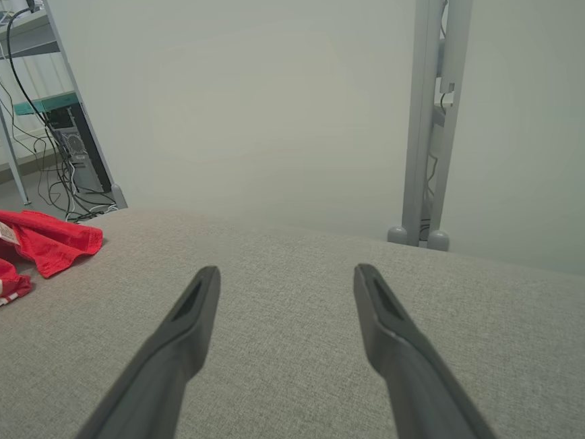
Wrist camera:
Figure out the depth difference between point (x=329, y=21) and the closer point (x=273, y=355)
33.4 cm

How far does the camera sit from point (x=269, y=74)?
67.6 cm

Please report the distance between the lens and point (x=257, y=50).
66.8 cm

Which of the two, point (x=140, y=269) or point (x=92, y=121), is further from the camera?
Point (x=92, y=121)

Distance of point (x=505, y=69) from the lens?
49.7 cm

